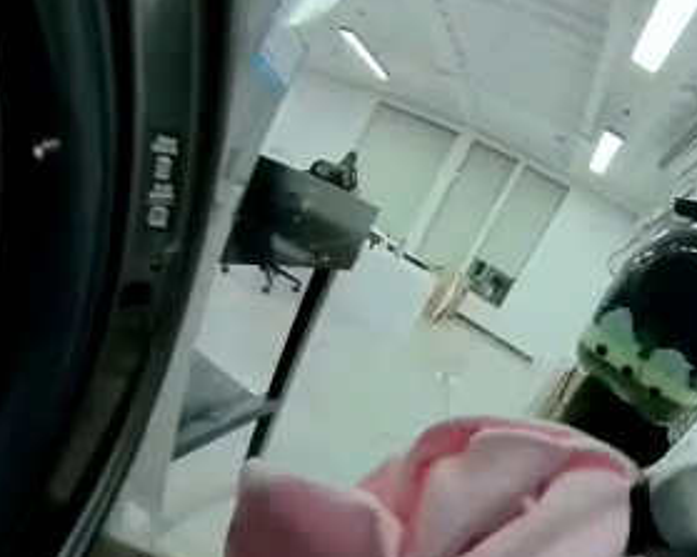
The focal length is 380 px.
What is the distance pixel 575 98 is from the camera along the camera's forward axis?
3511mm

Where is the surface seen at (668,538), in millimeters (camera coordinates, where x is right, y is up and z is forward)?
(87, -65, 63)

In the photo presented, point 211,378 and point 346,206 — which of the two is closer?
point 346,206

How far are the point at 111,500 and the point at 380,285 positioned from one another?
312.0 cm

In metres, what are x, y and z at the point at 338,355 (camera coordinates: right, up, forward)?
(-0.072, -0.490, 2.433)

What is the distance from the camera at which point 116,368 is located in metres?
0.228

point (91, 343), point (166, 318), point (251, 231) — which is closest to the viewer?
point (91, 343)

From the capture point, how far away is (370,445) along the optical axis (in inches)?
61.55

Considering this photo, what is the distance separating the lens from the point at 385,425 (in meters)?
1.780

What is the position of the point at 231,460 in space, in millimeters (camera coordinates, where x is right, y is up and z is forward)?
(-407, -570, 1139)

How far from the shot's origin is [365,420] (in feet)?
5.767

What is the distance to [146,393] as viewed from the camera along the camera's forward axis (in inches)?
10.14

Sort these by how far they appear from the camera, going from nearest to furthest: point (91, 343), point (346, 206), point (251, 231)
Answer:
point (91, 343) < point (251, 231) < point (346, 206)

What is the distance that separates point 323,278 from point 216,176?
0.624 m

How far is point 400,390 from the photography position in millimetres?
2285

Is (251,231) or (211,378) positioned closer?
(251,231)

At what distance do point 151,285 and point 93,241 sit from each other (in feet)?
0.182

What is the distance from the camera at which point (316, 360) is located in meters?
2.218

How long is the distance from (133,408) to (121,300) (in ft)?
0.284

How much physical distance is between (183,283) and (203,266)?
27 mm

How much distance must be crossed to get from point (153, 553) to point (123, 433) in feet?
0.827

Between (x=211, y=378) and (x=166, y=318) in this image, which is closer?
(x=166, y=318)

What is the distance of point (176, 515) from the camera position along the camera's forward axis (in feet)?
2.786
